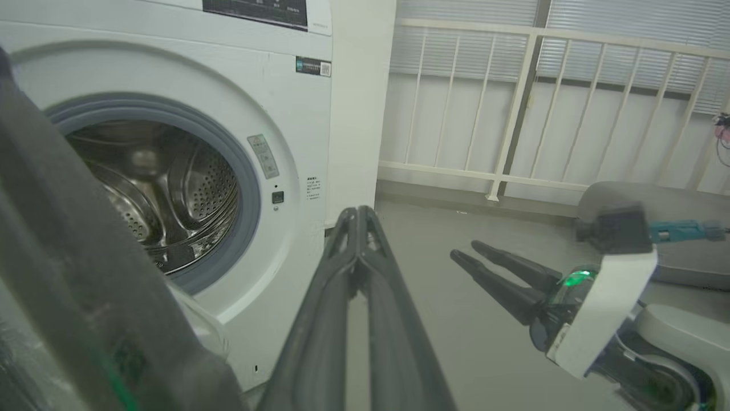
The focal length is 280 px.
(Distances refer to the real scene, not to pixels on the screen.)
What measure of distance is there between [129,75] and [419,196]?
1877 millimetres

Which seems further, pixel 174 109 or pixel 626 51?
pixel 626 51

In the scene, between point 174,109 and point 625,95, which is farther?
point 625,95

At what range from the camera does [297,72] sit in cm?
45.7

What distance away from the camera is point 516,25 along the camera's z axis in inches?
69.01

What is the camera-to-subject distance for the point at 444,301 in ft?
3.33

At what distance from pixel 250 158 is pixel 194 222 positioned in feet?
0.51

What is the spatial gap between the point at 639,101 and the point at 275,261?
8.153 ft

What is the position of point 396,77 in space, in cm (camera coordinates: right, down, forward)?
(23.7, -85.1, 196.0)

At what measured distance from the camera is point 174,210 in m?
0.47

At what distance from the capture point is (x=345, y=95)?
119.7cm

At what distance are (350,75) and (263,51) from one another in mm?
818

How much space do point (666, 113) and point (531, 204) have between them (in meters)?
0.99

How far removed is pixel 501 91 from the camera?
1935 mm

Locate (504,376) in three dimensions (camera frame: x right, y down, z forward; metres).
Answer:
(0.386, 0.484, 0.740)

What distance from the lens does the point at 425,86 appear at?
6.604ft

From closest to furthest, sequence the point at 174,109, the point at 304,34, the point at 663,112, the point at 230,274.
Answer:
the point at 174,109 → the point at 304,34 → the point at 230,274 → the point at 663,112

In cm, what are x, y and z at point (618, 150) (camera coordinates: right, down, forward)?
(181.3, -33.5, 190.0)

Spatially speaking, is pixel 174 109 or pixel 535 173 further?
pixel 535 173

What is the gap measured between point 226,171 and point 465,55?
193.3cm

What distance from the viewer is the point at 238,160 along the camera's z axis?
0.46 meters

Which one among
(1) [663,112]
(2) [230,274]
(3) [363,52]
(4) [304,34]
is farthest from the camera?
(1) [663,112]

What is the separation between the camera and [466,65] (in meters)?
1.91
